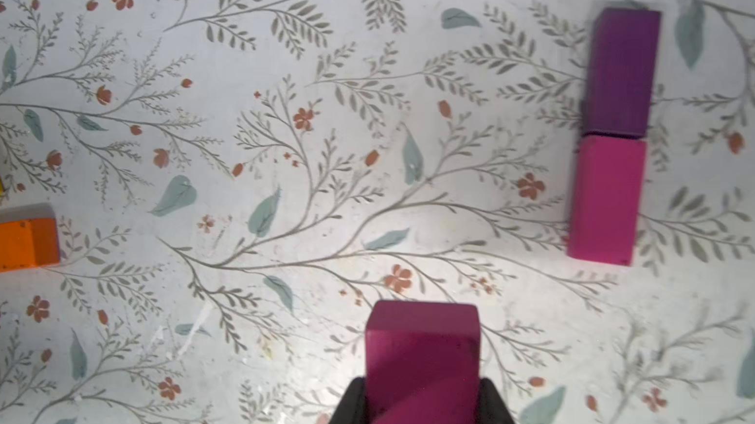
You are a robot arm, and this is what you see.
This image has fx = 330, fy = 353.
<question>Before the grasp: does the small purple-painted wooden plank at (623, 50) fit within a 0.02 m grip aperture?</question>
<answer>Nope</answer>
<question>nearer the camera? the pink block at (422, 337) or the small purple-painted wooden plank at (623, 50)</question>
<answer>pink block</answer>
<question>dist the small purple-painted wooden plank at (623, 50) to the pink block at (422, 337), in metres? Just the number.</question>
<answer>0.169</answer>
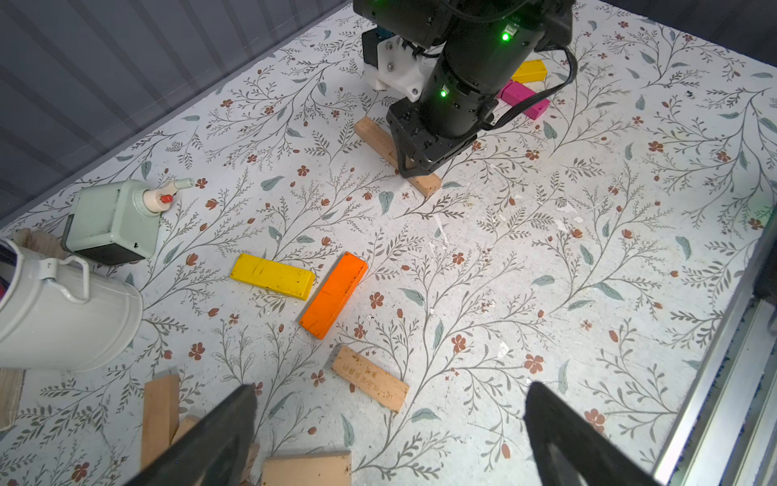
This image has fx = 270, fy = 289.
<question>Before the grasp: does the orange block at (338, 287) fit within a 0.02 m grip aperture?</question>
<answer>Nope</answer>
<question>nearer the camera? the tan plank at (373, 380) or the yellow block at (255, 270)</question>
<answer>tan plank</answer>
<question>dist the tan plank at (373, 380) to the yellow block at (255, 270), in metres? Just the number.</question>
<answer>0.170</answer>
